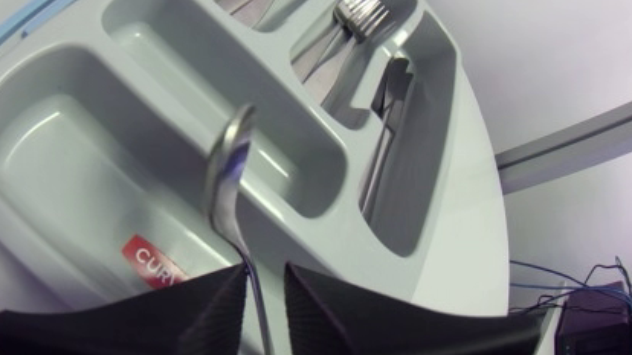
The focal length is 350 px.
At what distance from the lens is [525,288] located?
35.77 inches

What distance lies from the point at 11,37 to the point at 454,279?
14.38 inches

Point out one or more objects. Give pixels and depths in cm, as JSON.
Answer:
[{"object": "fork", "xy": [351, 12], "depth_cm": 28.2}, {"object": "knife", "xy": [390, 105], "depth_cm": 28.1}, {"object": "blue stick", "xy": [41, 15], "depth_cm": 11.2}]

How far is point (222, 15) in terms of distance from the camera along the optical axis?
133 mm

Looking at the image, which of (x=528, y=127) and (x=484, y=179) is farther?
(x=528, y=127)

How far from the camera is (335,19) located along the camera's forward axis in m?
0.265

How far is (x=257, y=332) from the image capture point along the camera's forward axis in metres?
0.144

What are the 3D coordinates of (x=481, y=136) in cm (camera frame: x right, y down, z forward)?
(24.5, -6.0, 46.8)

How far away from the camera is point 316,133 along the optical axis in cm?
15.8

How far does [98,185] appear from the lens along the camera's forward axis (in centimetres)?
11.9

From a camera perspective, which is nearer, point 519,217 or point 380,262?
point 380,262

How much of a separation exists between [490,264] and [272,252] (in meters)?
0.330

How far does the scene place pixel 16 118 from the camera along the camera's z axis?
3.65 inches

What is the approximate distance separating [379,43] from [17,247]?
0.274 m

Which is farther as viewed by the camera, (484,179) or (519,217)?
(519,217)

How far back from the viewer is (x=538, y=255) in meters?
0.880

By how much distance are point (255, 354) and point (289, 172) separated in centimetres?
9.0

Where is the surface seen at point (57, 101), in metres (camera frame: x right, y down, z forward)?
(-0.103, -0.032, 0.109)
